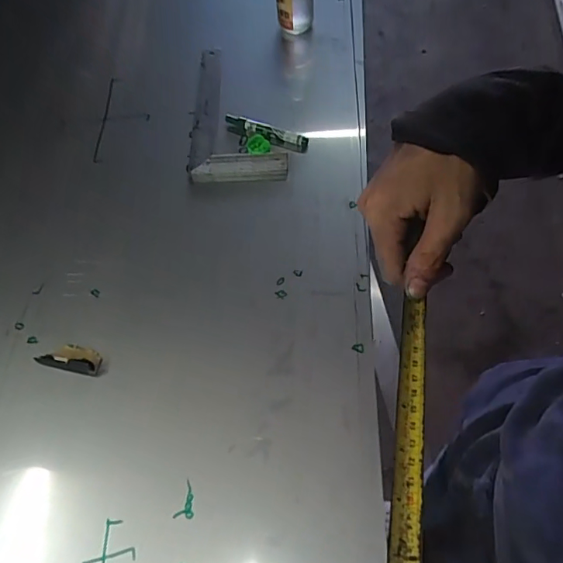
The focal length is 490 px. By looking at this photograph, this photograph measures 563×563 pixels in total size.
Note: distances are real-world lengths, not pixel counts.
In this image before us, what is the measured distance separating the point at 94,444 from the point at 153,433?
0.07 m

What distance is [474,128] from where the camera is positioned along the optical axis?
0.980ft

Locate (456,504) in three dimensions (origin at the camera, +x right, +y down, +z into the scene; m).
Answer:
(0.191, 0.244, 0.532)

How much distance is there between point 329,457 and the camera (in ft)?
1.85

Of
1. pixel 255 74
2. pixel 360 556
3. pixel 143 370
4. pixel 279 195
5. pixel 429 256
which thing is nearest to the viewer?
pixel 429 256

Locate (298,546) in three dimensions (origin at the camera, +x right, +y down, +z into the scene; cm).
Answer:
(1.8, 28.4, 52.2)

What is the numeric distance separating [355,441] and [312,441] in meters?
0.05

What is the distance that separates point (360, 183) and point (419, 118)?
43.4 centimetres

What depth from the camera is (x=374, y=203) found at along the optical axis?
1.061 ft

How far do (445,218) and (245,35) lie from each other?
1.10m

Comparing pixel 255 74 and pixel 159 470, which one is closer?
pixel 159 470

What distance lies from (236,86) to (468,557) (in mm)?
1325

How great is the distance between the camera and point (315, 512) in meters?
0.54

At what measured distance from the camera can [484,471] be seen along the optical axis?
0.48 metres

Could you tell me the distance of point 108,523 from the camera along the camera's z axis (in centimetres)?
53.2

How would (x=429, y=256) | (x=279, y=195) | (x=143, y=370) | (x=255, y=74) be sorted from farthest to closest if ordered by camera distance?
(x=255, y=74)
(x=279, y=195)
(x=143, y=370)
(x=429, y=256)

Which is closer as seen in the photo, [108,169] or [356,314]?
[356,314]

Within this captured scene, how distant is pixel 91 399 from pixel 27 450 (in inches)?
3.45

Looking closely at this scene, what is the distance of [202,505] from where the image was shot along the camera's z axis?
539mm

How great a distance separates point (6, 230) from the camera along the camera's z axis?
0.75 meters

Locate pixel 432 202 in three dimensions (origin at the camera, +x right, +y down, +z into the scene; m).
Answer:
(0.095, -0.050, 0.308)

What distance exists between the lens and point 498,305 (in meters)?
1.45

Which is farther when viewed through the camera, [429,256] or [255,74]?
[255,74]
